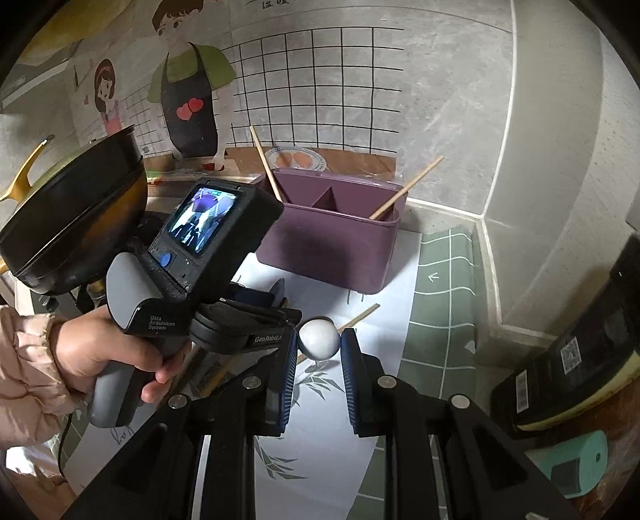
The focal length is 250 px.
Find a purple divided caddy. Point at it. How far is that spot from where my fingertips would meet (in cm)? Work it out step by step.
Where the fingertips would meet: at (321, 338), depth ≈ 12.9 cm
Purple divided caddy: at (325, 237), depth ≈ 25.3 cm
Forward = object depth - fingertip depth = 25.3 - 12.9 = 12.4 cm
Right of the fingertips ≈ 0.6 cm
Down from the fingertips ≈ -7.1 cm
Straight-line distance = √(forward² + right² + down²) = √(12.4² + 0.6² + (-7.1)²) = 14.3 cm
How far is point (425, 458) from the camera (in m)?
0.041
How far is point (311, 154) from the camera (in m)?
0.352
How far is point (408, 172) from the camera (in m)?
0.316
